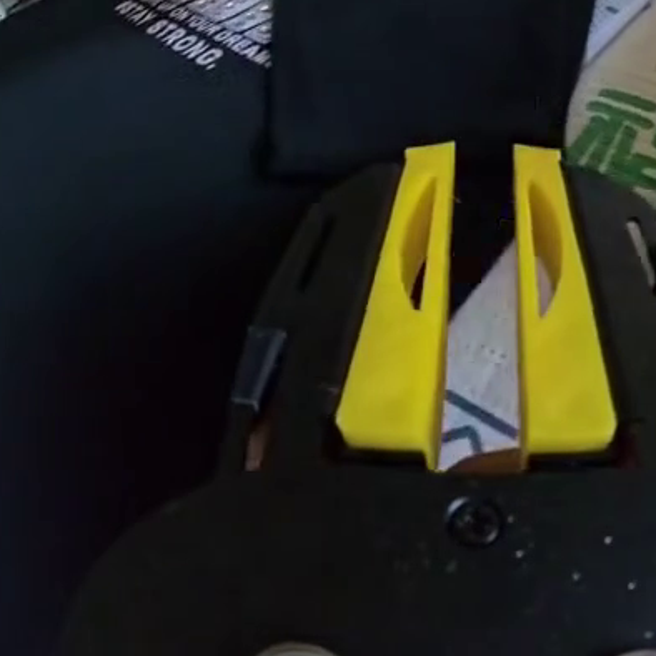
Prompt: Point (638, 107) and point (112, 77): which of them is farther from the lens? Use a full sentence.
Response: Of point (638, 107) and point (112, 77), the one sitting further away is point (112, 77).

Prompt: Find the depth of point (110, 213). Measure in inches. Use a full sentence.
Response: Point (110, 213) has a depth from the camera of 9.5 inches.

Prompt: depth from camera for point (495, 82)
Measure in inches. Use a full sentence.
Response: In this image, the depth of point (495, 82) is roughly 8.6 inches.

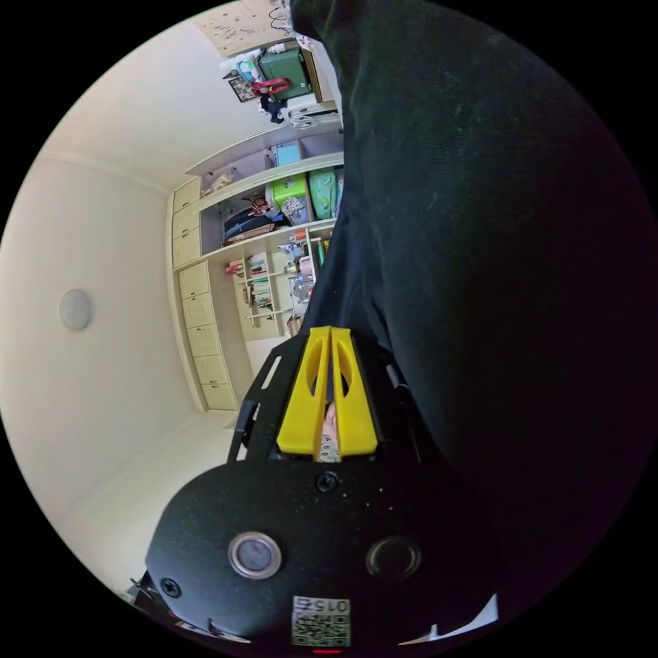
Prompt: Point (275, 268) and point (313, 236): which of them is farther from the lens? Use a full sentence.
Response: Of point (275, 268) and point (313, 236), the one sitting further away is point (275, 268).

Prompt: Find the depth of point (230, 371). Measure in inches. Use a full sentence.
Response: Point (230, 371) has a depth from the camera of 104.7 inches.

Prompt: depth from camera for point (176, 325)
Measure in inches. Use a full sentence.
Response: In this image, the depth of point (176, 325) is roughly 89.3 inches.

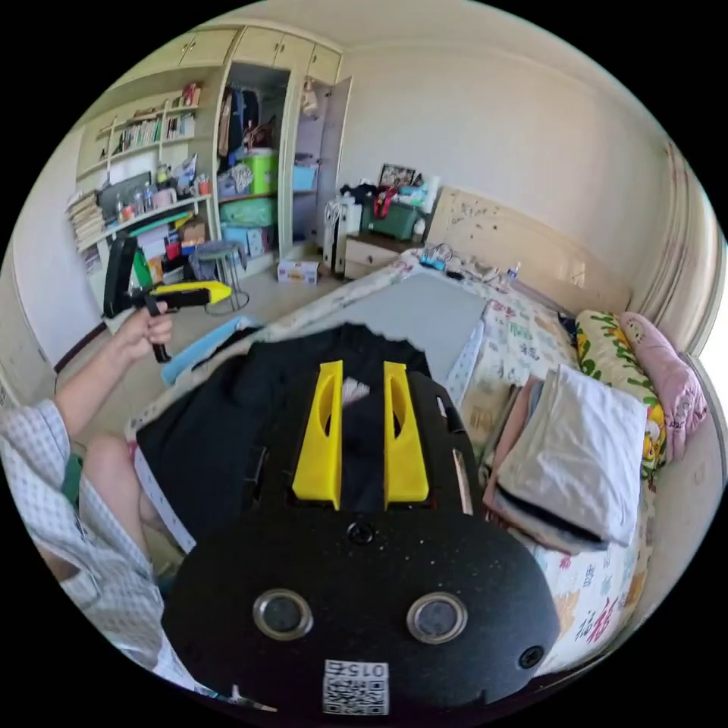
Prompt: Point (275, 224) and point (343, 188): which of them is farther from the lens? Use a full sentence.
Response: Of point (275, 224) and point (343, 188), the one sitting further away is point (275, 224).

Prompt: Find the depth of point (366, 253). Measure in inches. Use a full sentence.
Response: Point (366, 253) has a depth from the camera of 61.8 inches.

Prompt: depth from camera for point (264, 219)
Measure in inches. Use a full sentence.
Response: In this image, the depth of point (264, 219) is roughly 64.5 inches.

